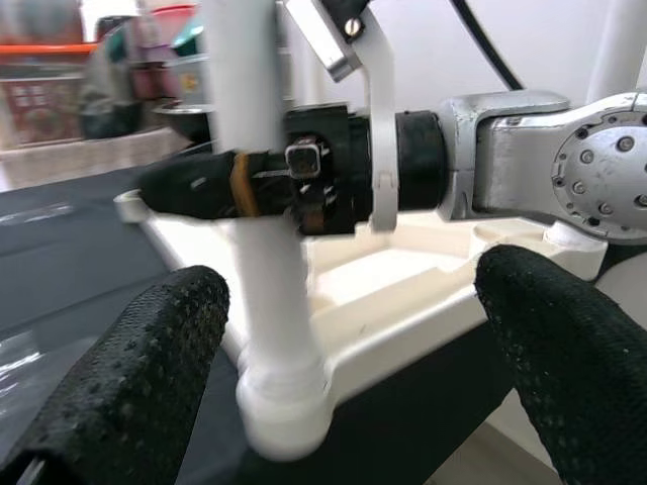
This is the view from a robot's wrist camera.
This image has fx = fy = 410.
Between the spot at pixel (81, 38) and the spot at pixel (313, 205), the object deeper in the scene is the spot at pixel (81, 38).
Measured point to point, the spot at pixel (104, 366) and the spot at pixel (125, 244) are 51.2 centimetres apart.
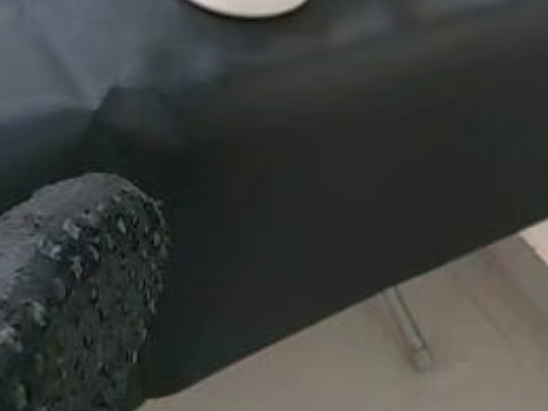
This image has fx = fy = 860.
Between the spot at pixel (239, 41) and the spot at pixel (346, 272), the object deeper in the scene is the spot at pixel (346, 272).
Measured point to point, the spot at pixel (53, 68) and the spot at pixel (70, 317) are 15.7 centimetres apart.
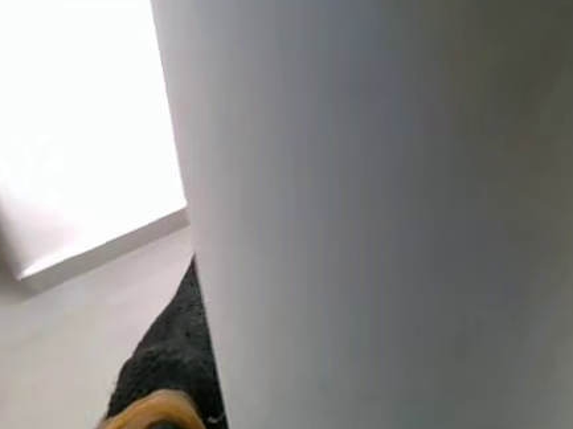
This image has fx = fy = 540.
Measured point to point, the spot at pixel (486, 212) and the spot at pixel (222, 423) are 4.1 centimetres apart.
